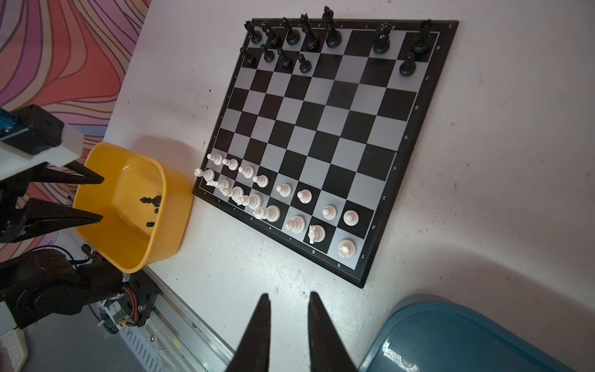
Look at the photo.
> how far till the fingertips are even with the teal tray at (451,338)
5.2 cm
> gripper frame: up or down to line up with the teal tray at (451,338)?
down
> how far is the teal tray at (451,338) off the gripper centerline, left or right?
right: 15.8 cm
